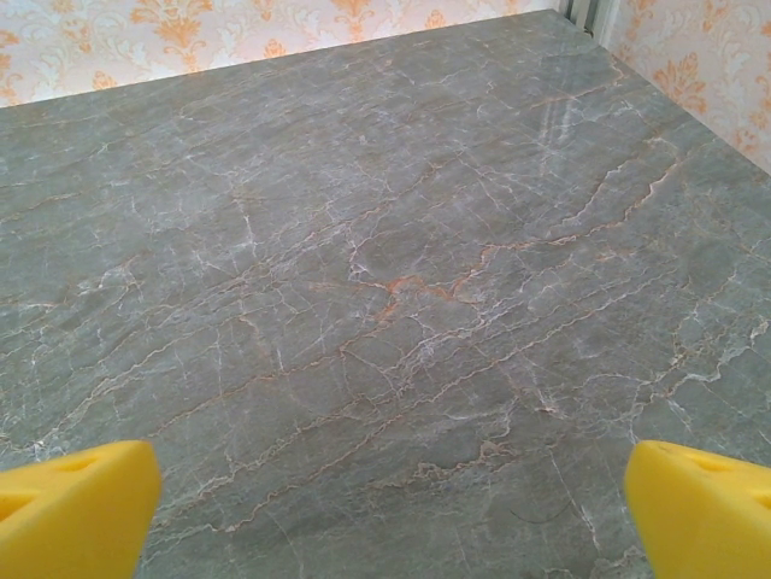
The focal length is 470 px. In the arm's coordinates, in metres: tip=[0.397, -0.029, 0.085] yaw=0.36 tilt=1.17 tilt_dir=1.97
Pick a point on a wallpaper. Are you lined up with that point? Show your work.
Wallpaper: at (702, 48)
Where the gripper would land if lowered vertically: (412, 545)
Gap right in the image ≈ 0.215 m
Gap up in the image ≈ 0.306 m
Image right, in the arm's axes = (cos(yaw), sin(yaw)) = (cos(0.36), sin(0.36)) = (0.936, 0.352)
Image up, in the arm's axes = (-sin(yaw), cos(yaw)) = (-0.352, 0.936)
Move = gap right × image right + gap up × image up = 0.215 × (0.936, 0.352) + 0.306 × (-0.352, 0.936) = (0.094, 0.362) m
New position = tip + move = (0.397, -0.029) + (0.094, 0.362) = (0.491, 0.333) m
Length of the move = √(0.094² + 0.362²) = 0.374 m
Lined up (within 0.02 m)? 0.374 ≥ 0.02, so no
